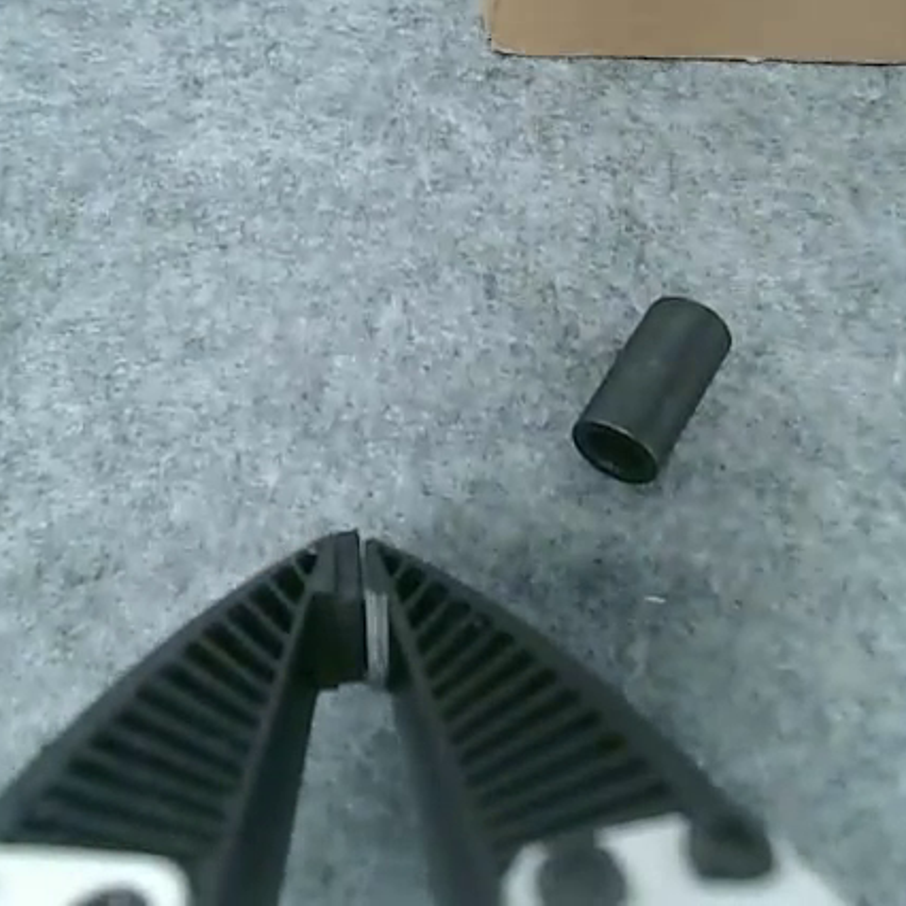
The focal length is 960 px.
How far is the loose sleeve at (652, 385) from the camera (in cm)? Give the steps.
Physical size ~ 3.8 cm
Edge pixels: (603, 473), (699, 305)
Size in the image = sqrt((699 - 603)**2 + (473 - 305)**2) = 193 px
Depth = focal length * physical size / size in the image = 960 * 3.8 / 193 = 18.9 cm
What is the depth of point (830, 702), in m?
0.171
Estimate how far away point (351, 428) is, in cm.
18.7
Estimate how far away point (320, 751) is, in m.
0.161
